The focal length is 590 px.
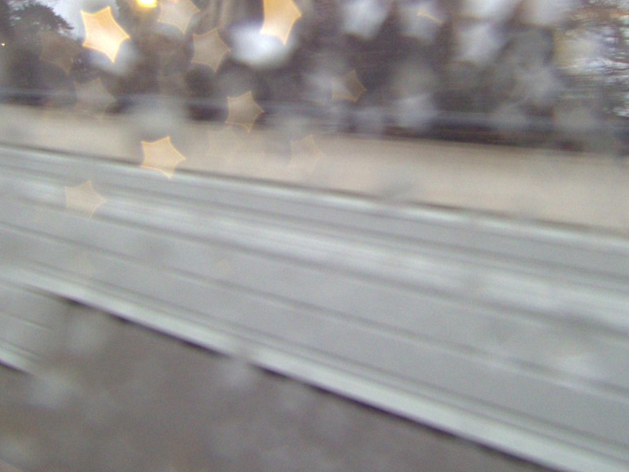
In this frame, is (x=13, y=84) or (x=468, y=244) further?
(x=13, y=84)

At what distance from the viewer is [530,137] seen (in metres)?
8.62

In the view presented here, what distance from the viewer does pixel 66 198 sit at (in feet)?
10.9

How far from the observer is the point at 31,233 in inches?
136

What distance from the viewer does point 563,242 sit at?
202 centimetres

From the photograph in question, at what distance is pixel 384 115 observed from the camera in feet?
8.23

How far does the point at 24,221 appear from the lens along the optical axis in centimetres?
351

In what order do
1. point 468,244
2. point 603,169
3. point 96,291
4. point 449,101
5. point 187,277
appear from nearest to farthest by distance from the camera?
point 468,244 < point 449,101 < point 187,277 < point 96,291 < point 603,169

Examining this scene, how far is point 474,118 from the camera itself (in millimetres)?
2336

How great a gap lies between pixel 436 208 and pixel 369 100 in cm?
56

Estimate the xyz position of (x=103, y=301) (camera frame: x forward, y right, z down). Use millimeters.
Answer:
(3086, -1122, 333)

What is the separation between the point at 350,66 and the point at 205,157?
1007 centimetres

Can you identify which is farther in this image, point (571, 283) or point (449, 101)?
point (449, 101)

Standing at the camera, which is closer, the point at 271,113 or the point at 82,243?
the point at 82,243

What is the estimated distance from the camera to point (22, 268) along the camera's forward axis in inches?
135

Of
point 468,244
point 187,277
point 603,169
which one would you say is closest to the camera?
point 468,244

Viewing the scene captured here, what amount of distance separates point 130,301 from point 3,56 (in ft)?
7.21

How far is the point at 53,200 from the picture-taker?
3.40 meters

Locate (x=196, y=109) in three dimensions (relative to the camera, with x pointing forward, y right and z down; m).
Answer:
(12.32, -2.47, -2.55)

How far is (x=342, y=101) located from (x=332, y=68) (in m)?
0.15

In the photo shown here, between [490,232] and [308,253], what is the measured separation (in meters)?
0.75

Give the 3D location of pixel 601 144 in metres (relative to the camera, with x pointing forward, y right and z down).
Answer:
(8.35, 4.04, -1.23)

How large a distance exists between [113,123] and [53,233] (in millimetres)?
11125
